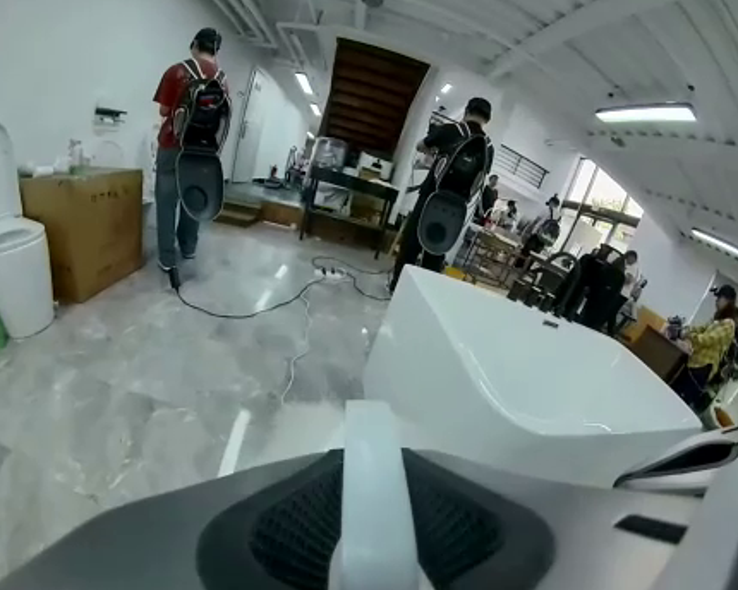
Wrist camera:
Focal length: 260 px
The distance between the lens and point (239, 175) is 4.29m.
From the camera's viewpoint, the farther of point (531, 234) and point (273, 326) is point (531, 234).
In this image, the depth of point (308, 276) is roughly 2.02m.
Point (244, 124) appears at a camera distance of 3.81m.
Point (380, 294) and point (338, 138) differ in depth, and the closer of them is point (380, 294).
